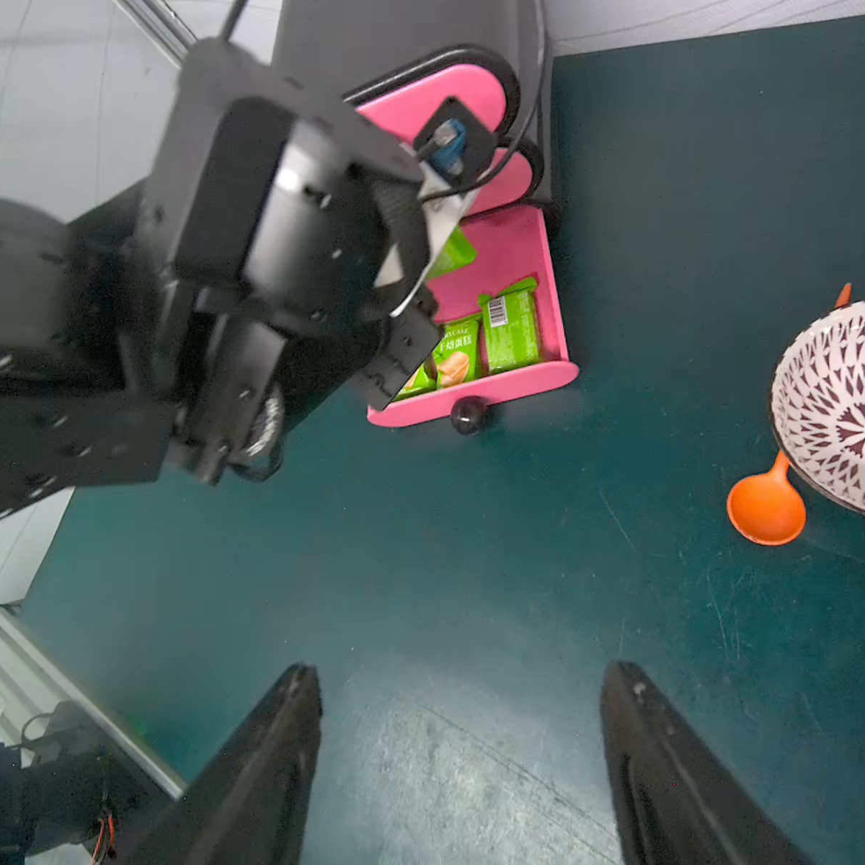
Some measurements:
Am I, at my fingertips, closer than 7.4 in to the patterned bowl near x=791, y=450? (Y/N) N
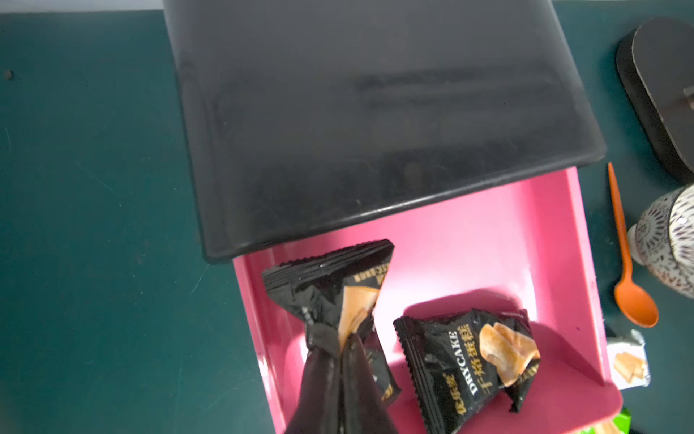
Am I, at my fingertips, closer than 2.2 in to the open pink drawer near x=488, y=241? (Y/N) N
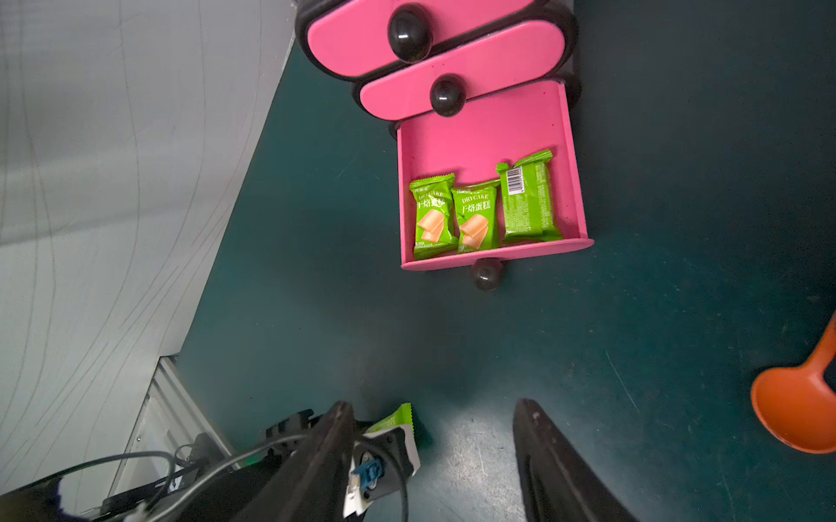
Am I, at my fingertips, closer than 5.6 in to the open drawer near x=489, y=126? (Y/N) N
